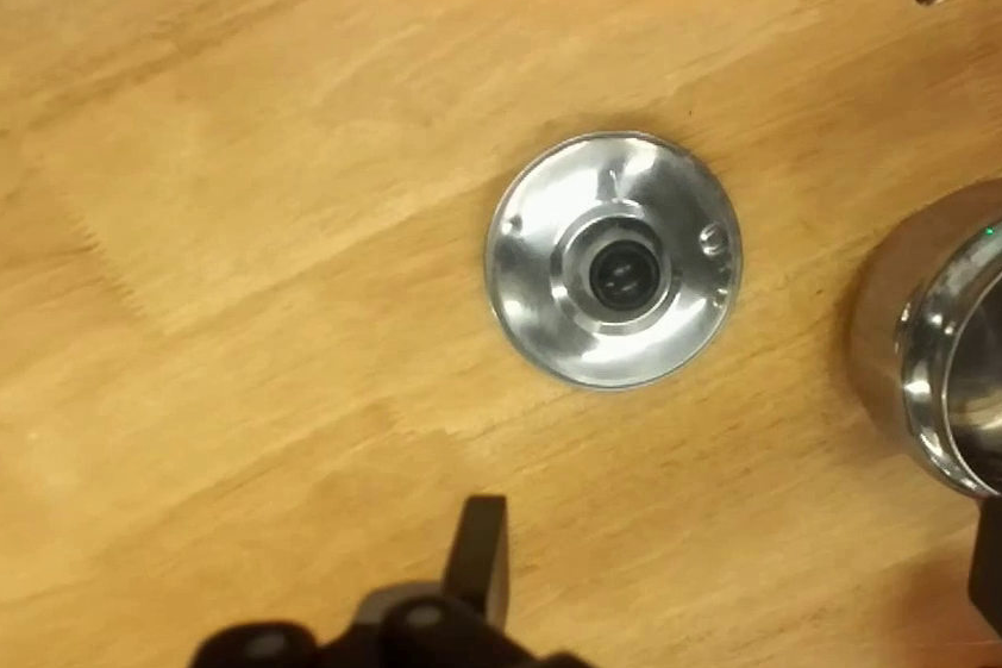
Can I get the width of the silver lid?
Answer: 9.4 centimeters
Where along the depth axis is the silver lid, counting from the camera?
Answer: 31.0 centimeters
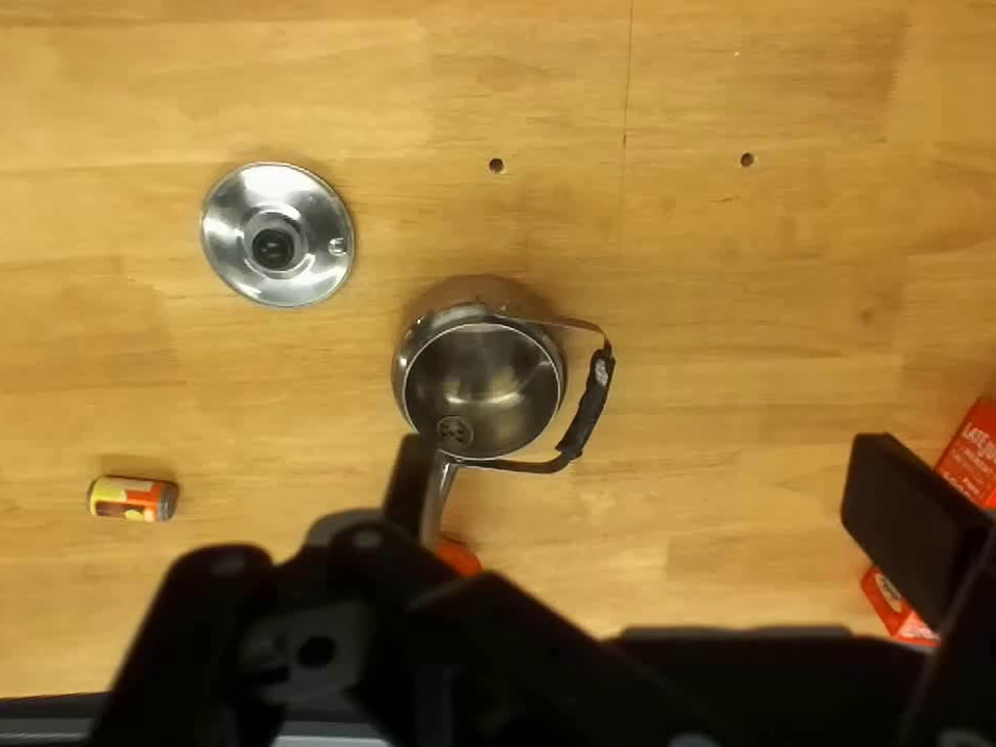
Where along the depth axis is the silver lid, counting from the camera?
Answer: 46.8 centimeters
